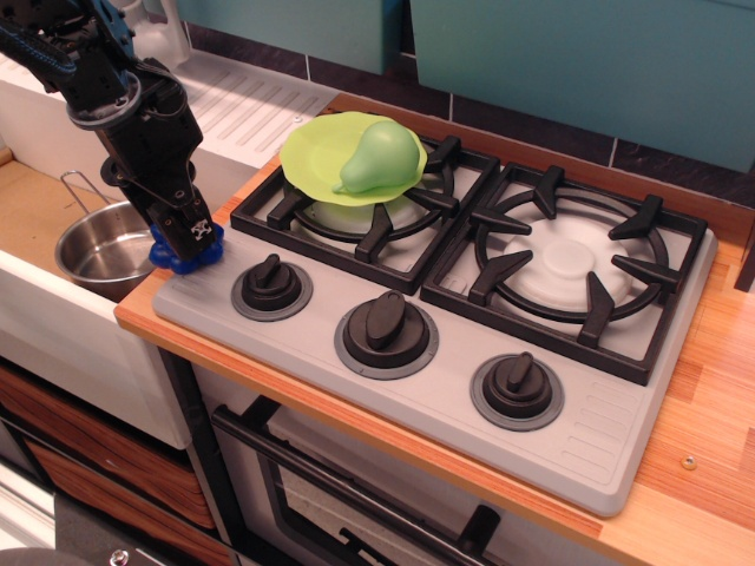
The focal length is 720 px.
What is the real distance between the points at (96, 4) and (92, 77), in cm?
3.9
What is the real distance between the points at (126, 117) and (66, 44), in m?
0.042
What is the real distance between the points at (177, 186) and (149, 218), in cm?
8.2
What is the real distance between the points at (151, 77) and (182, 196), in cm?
6.3
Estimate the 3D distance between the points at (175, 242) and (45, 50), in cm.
12.1
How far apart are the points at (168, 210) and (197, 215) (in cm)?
1.9
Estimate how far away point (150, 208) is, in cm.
45.4
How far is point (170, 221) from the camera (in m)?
0.399
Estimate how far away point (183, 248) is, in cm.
42.0
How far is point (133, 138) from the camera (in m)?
0.375
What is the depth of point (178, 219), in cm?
40.2
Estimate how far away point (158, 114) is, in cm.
37.7
